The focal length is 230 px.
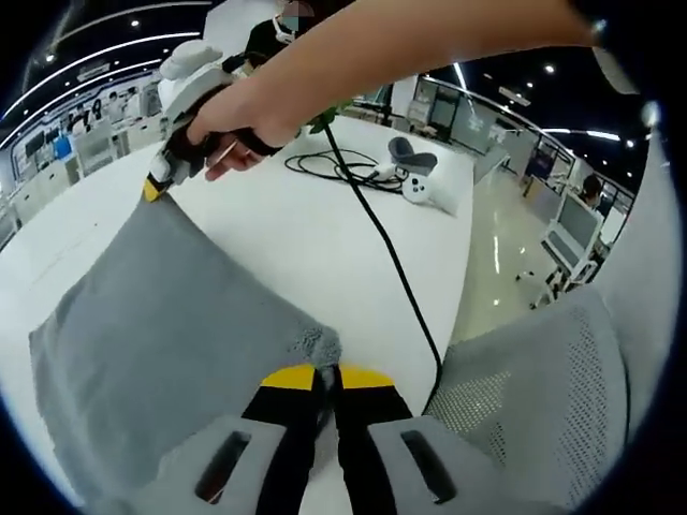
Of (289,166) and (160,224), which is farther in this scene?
(289,166)

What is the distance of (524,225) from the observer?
2.90m

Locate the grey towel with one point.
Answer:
[161,322]

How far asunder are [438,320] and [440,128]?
7.11m

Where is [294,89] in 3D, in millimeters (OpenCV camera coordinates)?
(-29, -120, 124)

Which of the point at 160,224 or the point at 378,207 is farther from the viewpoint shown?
the point at 378,207

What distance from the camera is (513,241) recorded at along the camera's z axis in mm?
2346

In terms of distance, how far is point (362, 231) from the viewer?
1.161ft

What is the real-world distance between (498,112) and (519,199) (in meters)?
2.71

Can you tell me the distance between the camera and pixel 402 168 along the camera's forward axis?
1.904 feet

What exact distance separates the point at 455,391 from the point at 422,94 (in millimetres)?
7259

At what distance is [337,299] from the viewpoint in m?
0.25

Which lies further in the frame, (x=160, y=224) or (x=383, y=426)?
(x=160, y=224)

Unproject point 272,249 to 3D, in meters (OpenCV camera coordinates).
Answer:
(-0.085, -0.016, 0.292)

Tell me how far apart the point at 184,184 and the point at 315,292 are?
0.40m

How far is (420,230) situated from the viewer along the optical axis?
390 mm

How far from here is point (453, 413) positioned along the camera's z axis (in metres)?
0.16

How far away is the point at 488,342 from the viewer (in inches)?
7.31
